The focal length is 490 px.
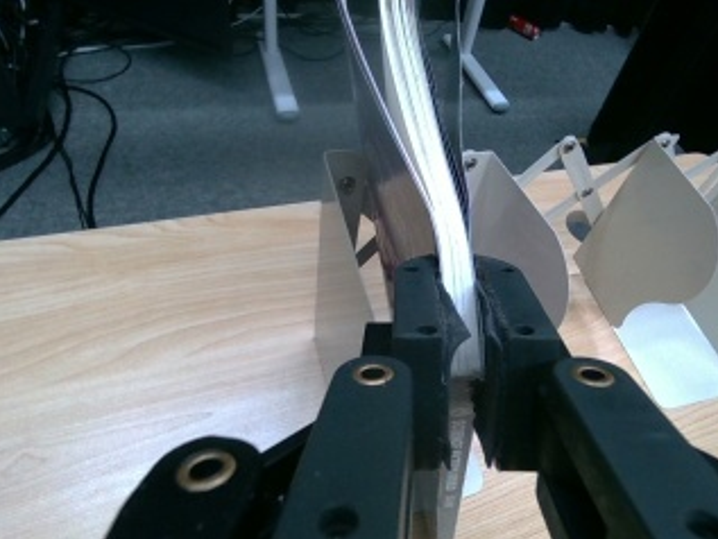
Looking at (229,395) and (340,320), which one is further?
(229,395)

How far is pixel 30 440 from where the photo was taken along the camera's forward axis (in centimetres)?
30.8

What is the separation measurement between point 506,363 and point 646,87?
1540 mm

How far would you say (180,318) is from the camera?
367mm

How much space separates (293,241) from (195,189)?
3.217ft

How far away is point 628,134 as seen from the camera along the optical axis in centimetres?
137.7

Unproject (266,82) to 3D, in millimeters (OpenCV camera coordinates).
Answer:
(-303, -616, 1645)

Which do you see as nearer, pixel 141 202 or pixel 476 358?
pixel 476 358

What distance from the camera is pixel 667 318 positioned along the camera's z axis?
0.41 meters

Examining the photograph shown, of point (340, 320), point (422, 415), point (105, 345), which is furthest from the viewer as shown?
point (105, 345)

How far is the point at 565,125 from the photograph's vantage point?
68.07 inches

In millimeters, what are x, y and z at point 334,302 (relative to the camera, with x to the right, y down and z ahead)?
(-14, 19, 280)

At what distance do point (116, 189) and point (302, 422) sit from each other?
45.32 inches

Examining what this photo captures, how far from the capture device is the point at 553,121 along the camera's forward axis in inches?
68.29

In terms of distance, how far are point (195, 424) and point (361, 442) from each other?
296 millimetres

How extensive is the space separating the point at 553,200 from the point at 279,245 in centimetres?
28.2

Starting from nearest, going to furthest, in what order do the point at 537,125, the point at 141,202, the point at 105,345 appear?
the point at 105,345 → the point at 141,202 → the point at 537,125

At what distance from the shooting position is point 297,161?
1421 mm

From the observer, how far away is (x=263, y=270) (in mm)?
401

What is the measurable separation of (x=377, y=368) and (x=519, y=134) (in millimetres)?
1747

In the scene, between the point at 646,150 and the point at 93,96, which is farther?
the point at 93,96

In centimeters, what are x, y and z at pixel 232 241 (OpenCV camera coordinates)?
(-10.4, -2.3, 41.6)

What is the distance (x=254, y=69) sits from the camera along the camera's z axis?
1.69 meters
